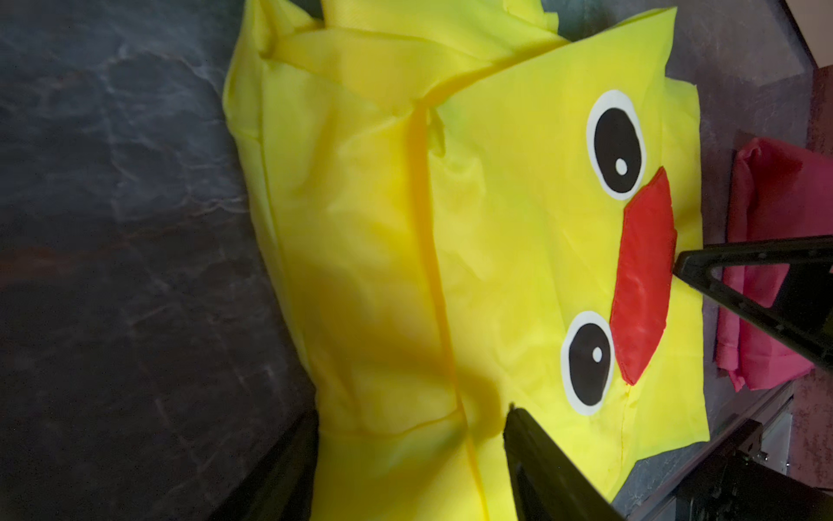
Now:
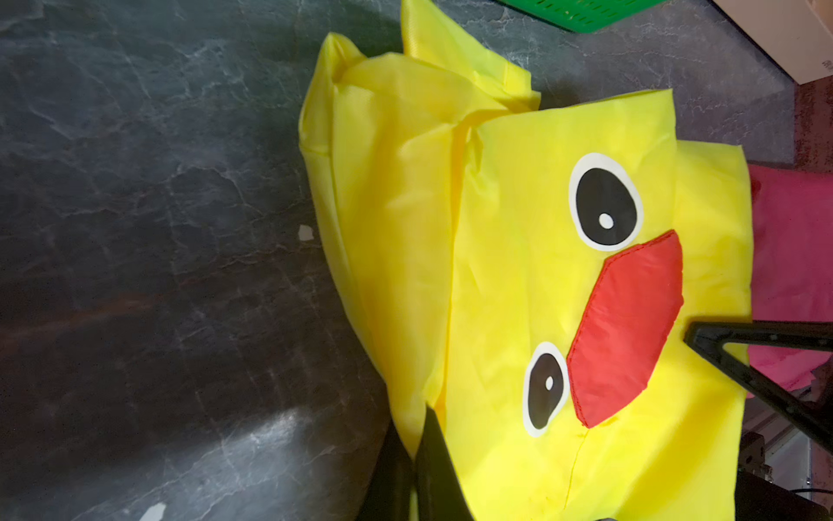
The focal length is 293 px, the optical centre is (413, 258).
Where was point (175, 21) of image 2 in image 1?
out of view
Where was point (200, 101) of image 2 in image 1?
out of view
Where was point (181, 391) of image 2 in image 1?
[132, 400]
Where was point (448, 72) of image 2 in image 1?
moved
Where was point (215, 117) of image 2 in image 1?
out of view
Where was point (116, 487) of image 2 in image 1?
out of view
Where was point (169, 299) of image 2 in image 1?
[110, 260]
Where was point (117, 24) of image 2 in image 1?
out of view
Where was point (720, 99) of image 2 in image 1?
[756, 71]
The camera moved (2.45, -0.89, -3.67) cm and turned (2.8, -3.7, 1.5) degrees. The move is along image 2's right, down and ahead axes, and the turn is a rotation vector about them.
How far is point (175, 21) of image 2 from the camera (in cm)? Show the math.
Match in image 1: out of view, so can't triangulate
Depth ≈ 11.3 cm
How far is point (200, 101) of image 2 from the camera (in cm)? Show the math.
Match in image 1: out of view, so can't triangulate
Depth ≈ 11.7 cm
